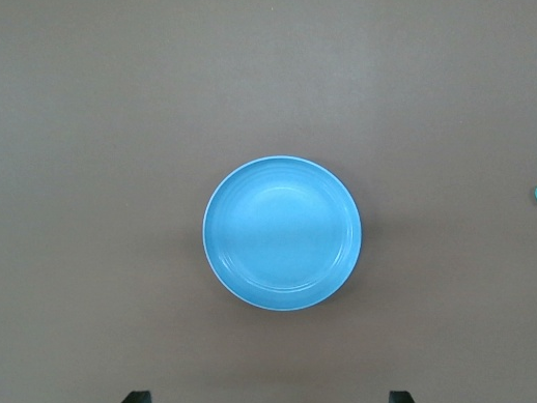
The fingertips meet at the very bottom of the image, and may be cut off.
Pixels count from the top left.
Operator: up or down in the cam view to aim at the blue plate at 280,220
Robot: Up.
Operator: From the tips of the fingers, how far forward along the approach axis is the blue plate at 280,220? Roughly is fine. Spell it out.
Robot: Three hundred fifty-three millimetres.
